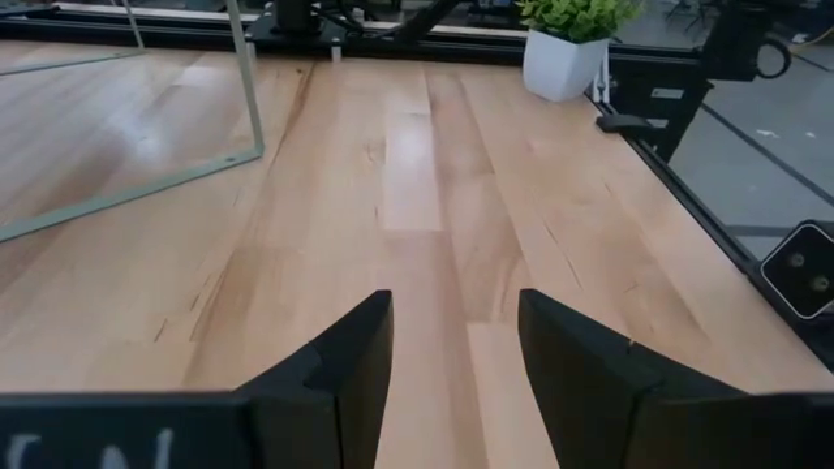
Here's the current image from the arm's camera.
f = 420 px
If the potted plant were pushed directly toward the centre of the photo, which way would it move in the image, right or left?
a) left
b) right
a
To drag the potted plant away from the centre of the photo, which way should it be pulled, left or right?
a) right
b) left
a
